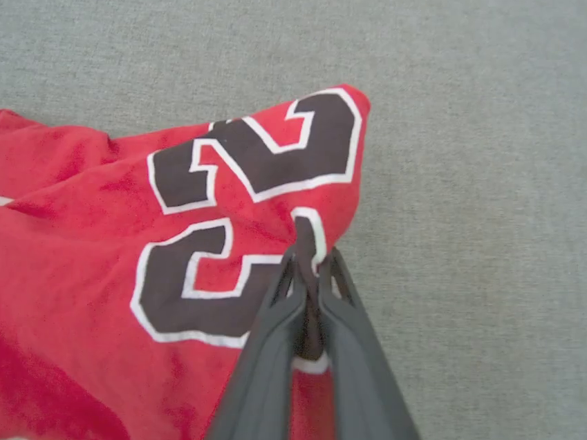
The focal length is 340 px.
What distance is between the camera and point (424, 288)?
0.18 meters

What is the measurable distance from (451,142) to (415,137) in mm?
24

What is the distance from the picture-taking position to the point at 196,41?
0.707 feet

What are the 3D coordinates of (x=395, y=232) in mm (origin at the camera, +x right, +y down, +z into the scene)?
(57, 7, 187)

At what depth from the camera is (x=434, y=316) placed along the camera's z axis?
17.9 centimetres

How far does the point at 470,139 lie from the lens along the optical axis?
208 mm

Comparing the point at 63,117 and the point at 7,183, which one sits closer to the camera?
the point at 7,183

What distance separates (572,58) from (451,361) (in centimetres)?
25.0

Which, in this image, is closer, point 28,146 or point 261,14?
point 28,146

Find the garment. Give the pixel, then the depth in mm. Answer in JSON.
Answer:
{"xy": [44, 260], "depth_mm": 135}

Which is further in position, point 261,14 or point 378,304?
point 261,14

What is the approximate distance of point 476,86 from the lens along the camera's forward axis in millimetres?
222

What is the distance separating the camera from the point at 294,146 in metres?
0.10

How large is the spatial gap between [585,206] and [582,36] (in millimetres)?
160

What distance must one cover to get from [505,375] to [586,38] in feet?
0.90

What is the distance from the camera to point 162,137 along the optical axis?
17.5 cm

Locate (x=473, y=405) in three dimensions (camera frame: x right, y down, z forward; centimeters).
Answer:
(9.4, 9.7, 17.3)

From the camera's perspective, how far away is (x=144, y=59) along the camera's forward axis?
20.9cm
